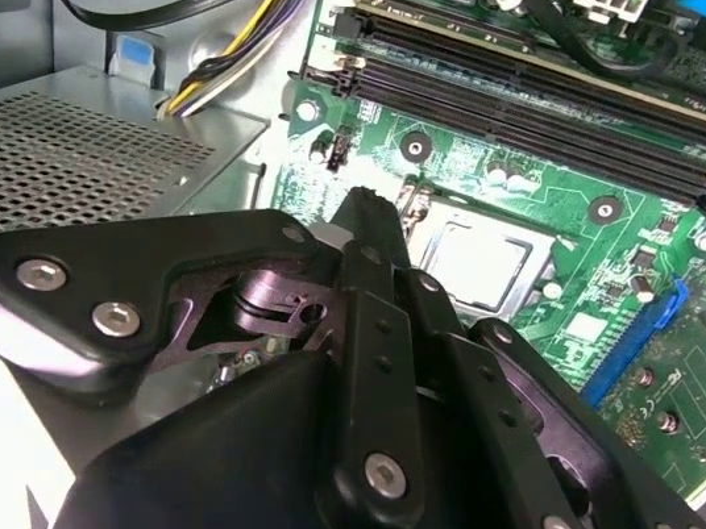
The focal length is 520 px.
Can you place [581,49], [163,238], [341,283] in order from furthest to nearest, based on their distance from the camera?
1. [581,49]
2. [341,283]
3. [163,238]

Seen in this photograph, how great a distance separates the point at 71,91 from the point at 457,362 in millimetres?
176

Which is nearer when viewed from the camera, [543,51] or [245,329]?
[245,329]

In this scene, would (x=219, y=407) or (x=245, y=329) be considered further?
(x=245, y=329)

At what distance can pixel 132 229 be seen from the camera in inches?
3.45

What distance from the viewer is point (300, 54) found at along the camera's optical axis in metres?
0.199

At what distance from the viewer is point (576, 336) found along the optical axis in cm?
23.1

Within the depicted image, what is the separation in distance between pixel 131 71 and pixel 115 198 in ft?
0.329

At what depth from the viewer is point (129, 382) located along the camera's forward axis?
0.228 ft

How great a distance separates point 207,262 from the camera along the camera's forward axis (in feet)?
0.296

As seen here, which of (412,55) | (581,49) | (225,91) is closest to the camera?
(581,49)

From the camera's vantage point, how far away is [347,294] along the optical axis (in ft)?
0.336

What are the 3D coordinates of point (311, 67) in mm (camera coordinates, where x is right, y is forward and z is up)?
(-15, 180, 69)

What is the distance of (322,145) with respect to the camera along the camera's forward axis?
20.4cm

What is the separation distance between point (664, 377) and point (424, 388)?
0.140m

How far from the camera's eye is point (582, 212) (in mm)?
202

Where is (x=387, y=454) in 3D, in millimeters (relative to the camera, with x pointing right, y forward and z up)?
(4, 68, -24)

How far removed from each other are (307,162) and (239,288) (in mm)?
112

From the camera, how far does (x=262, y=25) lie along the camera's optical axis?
176 mm

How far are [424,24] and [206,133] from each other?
88 mm

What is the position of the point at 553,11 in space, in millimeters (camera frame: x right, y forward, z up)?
(58, 151, 73)

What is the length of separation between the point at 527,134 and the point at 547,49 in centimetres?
3.5

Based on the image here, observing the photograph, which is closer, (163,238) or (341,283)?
(163,238)
